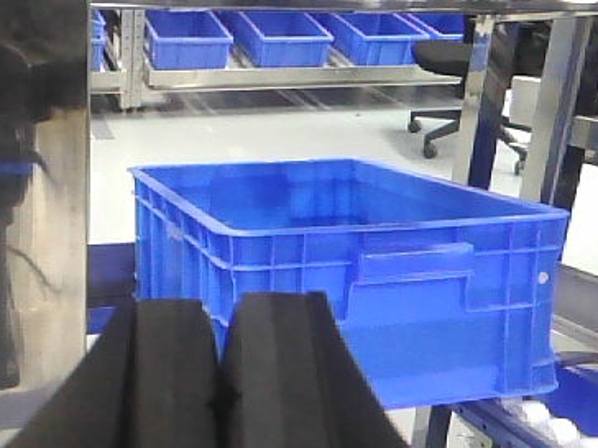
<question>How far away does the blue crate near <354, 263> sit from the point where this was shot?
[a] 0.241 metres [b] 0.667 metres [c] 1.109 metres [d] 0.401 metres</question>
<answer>[b]</answer>
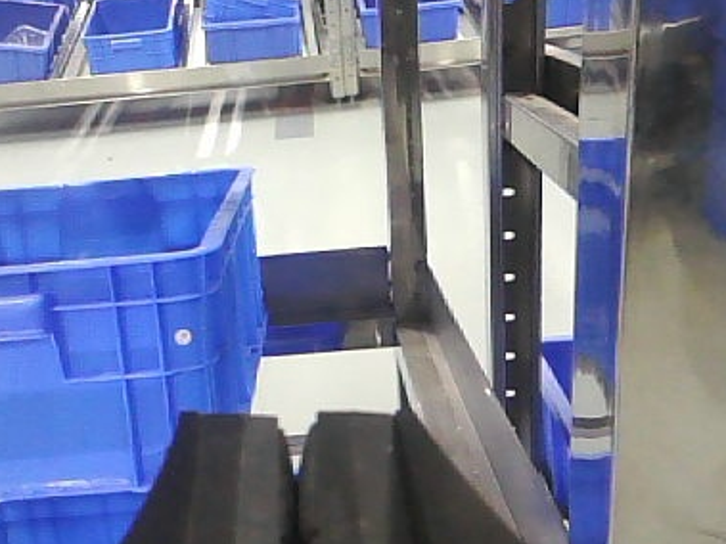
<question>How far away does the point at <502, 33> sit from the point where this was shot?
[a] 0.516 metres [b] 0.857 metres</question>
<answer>[b]</answer>
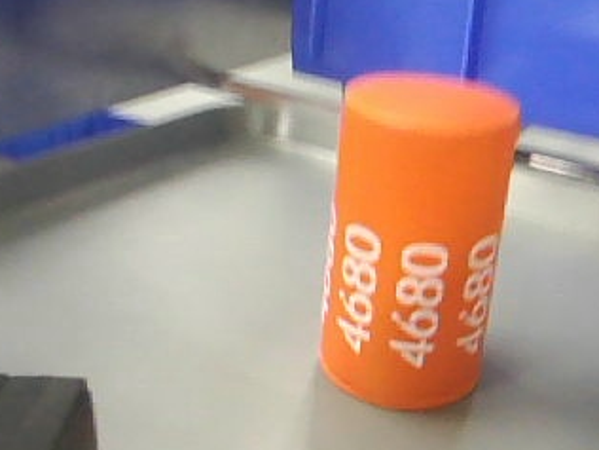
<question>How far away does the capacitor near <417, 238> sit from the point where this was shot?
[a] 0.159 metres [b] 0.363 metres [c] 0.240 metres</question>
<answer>[c]</answer>
